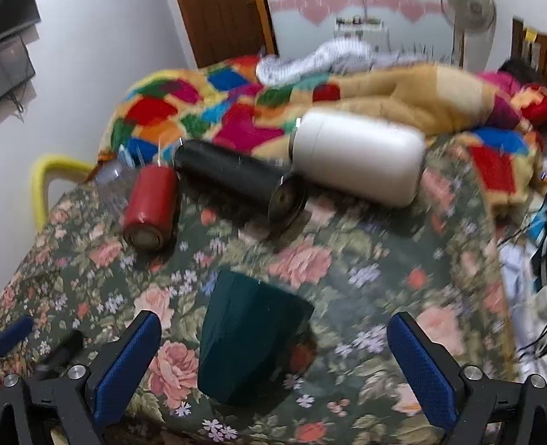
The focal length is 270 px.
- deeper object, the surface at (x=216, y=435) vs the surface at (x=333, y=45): The surface at (x=333, y=45)
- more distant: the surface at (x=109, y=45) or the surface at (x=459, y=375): The surface at (x=109, y=45)
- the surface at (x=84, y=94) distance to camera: 124.0 cm
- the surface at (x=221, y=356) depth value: 15.2 cm
